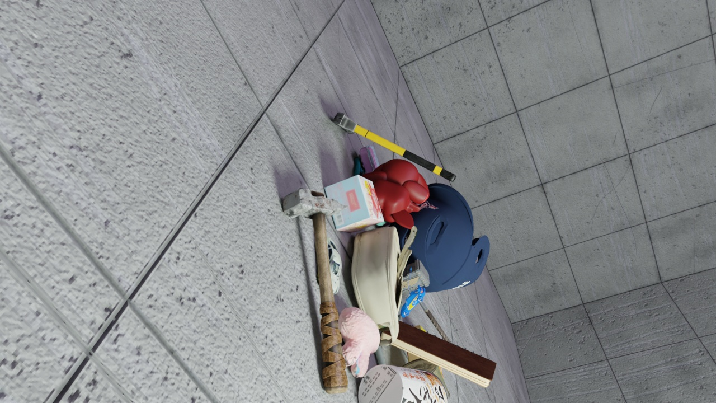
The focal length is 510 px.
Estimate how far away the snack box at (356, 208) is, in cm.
104.7
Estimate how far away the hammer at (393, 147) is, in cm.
121.1
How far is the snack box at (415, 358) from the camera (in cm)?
120.9
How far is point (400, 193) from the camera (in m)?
1.111
